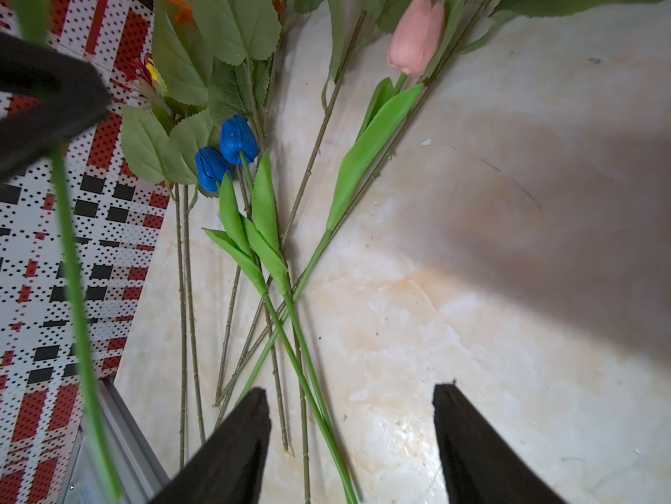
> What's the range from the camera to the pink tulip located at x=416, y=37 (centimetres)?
18.3 centimetres.
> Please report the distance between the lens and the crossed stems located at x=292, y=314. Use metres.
0.236 metres.
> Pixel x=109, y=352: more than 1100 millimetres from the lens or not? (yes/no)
No.
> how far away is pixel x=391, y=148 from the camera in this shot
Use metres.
0.216 metres.
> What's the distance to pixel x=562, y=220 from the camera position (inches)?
6.1 inches.
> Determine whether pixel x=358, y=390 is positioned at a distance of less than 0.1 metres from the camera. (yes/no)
No.
